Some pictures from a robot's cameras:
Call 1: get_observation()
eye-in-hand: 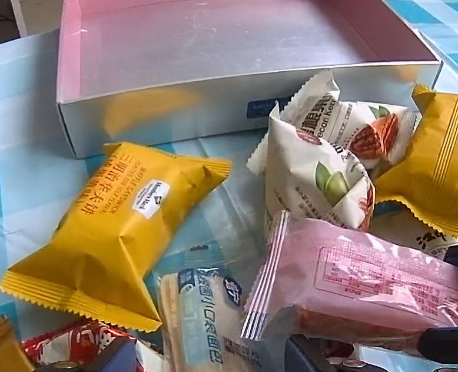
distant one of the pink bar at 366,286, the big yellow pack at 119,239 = the big yellow pack
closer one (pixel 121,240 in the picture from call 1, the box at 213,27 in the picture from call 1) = pixel 121,240 in the picture from call 1
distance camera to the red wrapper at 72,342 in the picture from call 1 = 171 mm
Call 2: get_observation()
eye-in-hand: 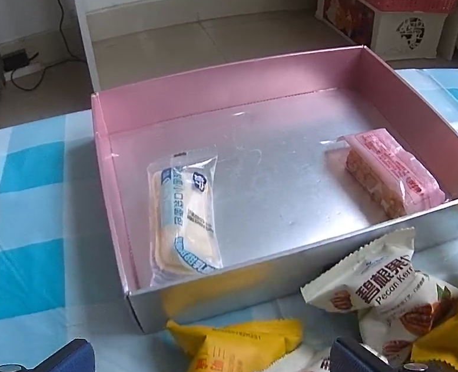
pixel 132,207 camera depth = 309 mm
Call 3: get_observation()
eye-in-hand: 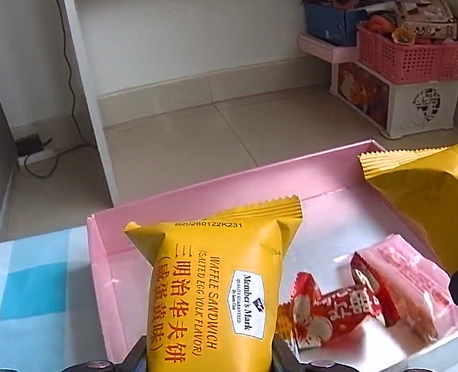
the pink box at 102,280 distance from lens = 288 mm
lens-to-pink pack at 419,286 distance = 262 mm
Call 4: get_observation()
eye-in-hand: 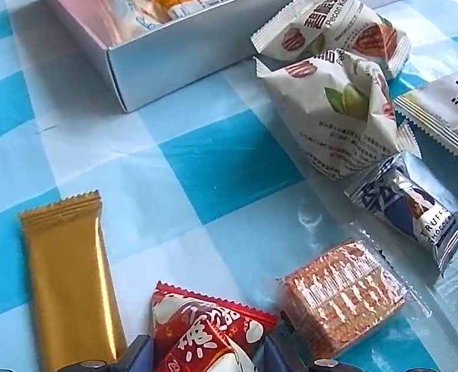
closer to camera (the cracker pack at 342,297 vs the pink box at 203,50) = the cracker pack
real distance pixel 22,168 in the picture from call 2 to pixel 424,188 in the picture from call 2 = 313 mm
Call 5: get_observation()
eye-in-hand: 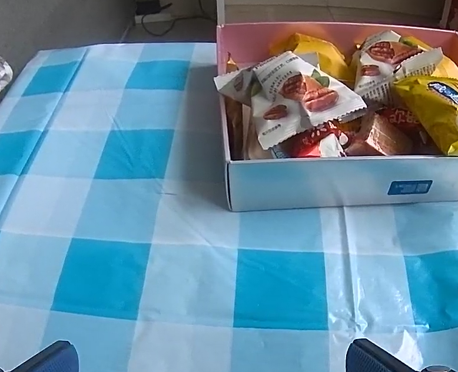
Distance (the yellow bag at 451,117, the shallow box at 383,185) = 67 mm
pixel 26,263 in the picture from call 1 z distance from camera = 182 mm
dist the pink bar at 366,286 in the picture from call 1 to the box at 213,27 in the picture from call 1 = 286 mm
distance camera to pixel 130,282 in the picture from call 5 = 262 mm
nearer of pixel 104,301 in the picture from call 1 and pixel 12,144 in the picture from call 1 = pixel 104,301 in the picture from call 1
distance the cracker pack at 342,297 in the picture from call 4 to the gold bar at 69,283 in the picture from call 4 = 111 mm
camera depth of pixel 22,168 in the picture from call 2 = 342 mm
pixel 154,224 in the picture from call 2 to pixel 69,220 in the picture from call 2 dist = 73 mm
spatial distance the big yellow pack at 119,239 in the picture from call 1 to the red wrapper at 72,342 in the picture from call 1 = 49 mm
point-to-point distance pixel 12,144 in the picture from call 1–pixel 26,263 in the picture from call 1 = 120 mm
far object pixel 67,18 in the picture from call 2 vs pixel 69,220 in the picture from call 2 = pixel 67,18 in the picture from call 2
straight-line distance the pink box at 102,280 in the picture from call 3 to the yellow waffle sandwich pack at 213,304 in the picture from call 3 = 185 mm
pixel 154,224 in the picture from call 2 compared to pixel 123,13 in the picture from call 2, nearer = pixel 154,224 in the picture from call 2
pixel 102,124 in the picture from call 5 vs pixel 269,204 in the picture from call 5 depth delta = 68 mm
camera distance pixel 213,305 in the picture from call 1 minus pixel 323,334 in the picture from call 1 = 37 mm
